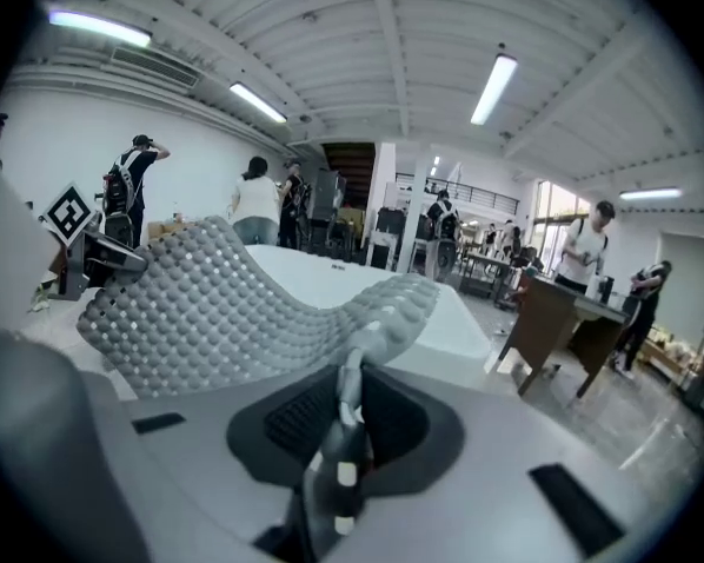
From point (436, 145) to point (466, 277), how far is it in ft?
7.994

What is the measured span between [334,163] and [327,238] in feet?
6.807

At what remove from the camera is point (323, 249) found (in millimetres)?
3577

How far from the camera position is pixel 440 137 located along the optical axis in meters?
2.387

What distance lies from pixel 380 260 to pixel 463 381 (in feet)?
8.579

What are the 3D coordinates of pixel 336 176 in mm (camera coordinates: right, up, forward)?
(-338, 2205, 3396)

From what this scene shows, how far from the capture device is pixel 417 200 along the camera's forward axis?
284.2 cm

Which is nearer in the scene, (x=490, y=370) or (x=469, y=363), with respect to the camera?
(x=469, y=363)

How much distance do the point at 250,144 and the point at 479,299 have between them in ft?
17.861

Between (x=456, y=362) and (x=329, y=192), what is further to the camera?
(x=329, y=192)

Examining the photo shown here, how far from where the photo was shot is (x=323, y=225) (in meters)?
3.090

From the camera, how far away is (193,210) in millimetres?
2419

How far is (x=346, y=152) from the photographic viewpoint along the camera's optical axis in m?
3.483

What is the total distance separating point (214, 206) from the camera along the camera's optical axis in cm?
276.8

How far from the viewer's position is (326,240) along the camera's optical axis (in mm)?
3461

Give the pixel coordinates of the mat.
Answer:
(227, 302)

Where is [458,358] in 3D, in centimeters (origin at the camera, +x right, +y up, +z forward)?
(25.6, -18.8, 37.6)

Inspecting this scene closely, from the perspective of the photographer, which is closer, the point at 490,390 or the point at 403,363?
the point at 403,363
